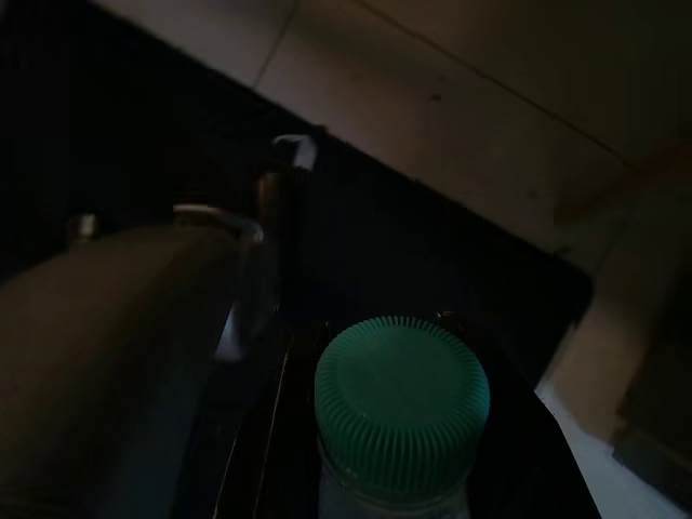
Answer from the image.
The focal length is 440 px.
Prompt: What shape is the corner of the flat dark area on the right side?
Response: Rounded

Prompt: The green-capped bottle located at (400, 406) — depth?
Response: That's 6.4 centimeters.

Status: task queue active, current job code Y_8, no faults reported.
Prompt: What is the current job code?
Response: Y_8

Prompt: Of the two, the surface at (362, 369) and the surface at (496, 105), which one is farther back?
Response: The surface at (496, 105) is further away.

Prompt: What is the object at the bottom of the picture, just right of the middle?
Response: It is a green ridged screw cap on a clear bottle.

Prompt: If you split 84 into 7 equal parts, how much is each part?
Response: Each part is 12.

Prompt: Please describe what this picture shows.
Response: In a dim scene viewed from above, a bottle with a green cap is near the bottom, with a flat black surface and a pale tiled floor beyond it.

